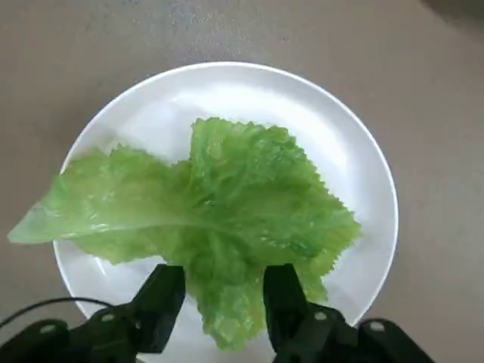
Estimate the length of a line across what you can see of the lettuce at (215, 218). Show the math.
Real size ≈ 14.4 cm
Edges: (88, 154), (324, 274)
Size in pixels = sqrt((324 - 88)^2 + (274 - 154)^2) = 265 px
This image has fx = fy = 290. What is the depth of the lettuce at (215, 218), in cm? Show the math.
Depth = focal length * real size / size in pixels = 290 * 14.4 / 265 = 15.8 cm
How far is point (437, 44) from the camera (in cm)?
15.2
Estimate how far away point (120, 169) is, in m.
0.15
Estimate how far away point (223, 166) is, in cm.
15.4
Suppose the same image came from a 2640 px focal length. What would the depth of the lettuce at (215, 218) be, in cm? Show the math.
Depth = focal length * real size / size in pixels = 2640 * 14.4 / 265 = 143.5 cm
